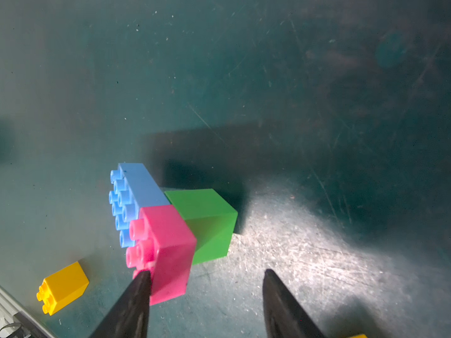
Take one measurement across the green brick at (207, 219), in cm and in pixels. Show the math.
Physical span ≈ 4.6 cm
Opposite edges: (195, 190), (222, 256)
Apparent span = √((222 − 195)² + (256 − 190)²) = 71 px
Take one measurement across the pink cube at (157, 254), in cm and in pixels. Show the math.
Physical span ≈ 3.2 cm
Opposite edges: (126, 251), (192, 258)
Apparent span = √((192 − 126)² + (258 − 251)²) = 66 px
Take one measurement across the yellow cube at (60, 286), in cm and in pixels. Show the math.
Physical span ≈ 3.9 cm
Opposite edges: (53, 274), (69, 303)
Apparent span = √((69 − 53)² + (303 − 274)²) = 33 px
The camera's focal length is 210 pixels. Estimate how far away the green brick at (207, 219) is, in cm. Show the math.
Depth = focal length × physical span / apparent span = 210 × 4.6 / 71 = 13.6 cm
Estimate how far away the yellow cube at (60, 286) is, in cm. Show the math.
Depth = focal length × physical span / apparent span = 210 × 3.9 / 33 = 24.8 cm
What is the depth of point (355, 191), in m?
0.11
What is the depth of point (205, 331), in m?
0.18
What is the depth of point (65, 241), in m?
0.29
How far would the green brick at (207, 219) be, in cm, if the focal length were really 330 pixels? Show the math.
Depth = focal length × physical span / apparent span = 330 × 4.6 / 71 = 21.4 cm
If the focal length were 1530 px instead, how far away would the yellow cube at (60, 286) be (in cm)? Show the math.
Depth = focal length × physical span / apparent span = 1530 × 3.9 / 33 = 180.8 cm
